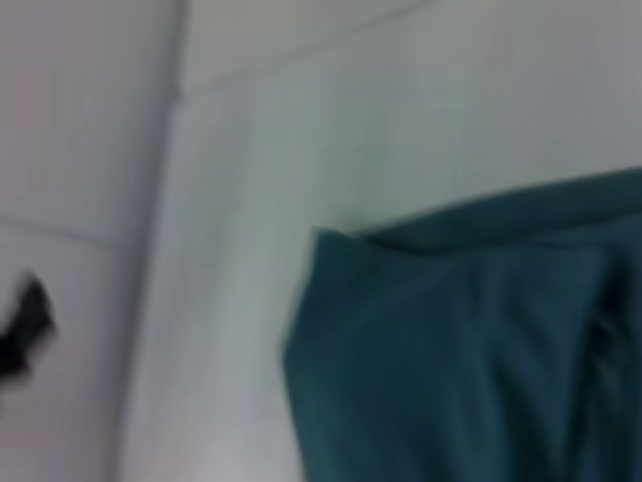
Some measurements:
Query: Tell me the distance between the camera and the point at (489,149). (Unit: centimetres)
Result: 41.2 centimetres
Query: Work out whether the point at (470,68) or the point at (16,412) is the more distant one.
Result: the point at (16,412)
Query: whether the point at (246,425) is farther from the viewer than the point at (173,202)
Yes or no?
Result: no
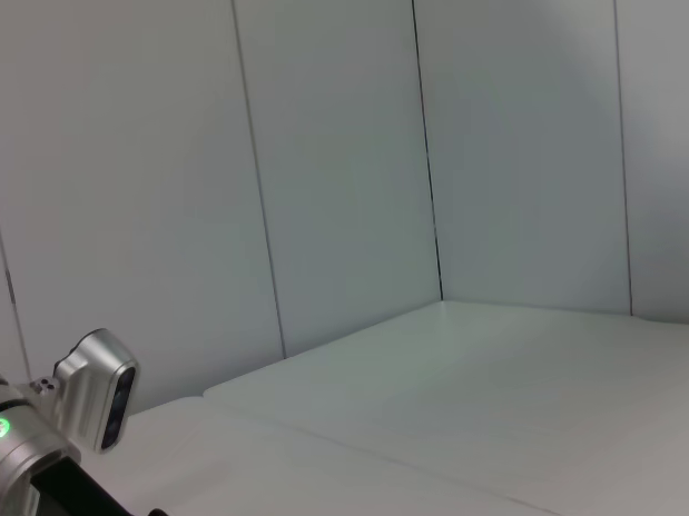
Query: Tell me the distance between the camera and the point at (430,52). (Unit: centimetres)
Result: 127.8 centimetres
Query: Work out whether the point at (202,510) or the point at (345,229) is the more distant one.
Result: the point at (345,229)
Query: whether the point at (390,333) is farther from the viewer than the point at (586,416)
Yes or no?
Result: yes
